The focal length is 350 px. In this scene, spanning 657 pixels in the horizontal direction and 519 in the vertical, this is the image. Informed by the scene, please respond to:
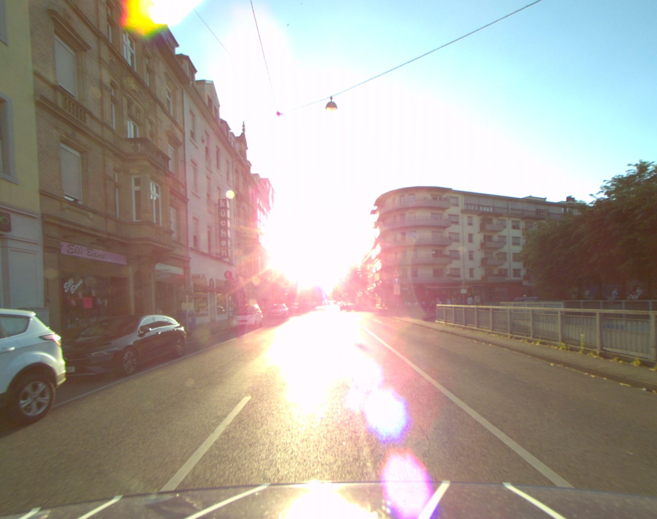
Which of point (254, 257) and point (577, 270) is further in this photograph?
point (254, 257)

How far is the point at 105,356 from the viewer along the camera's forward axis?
7400 millimetres

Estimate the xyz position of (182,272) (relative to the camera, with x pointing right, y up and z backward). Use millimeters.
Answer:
(-8973, -907, -21623)

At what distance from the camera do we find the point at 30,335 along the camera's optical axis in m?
5.11

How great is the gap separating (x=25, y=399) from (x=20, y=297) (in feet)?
24.9

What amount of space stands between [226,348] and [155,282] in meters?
7.23

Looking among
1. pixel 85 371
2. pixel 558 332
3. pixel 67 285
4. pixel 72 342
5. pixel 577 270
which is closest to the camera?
pixel 85 371

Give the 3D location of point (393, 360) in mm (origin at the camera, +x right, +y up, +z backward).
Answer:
(1765, -2737, -9142)

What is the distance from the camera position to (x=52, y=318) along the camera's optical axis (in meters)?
11.3

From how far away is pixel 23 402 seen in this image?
182 inches

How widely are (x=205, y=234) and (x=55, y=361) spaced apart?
71.5 feet

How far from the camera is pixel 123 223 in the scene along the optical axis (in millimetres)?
15905

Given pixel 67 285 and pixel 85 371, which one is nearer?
pixel 85 371

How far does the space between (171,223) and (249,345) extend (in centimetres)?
841

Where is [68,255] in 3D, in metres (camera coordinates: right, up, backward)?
(-9.09, 0.08, -12.39)

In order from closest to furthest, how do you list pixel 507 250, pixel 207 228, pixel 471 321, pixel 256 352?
pixel 256 352 < pixel 471 321 < pixel 207 228 < pixel 507 250

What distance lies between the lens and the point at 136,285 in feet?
55.9

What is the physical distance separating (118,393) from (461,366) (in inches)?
298

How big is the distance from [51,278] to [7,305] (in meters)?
1.75

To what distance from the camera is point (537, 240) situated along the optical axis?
25320 mm

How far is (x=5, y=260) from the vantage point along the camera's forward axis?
10.1m

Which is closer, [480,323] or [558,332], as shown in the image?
[558,332]

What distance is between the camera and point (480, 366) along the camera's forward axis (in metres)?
8.27
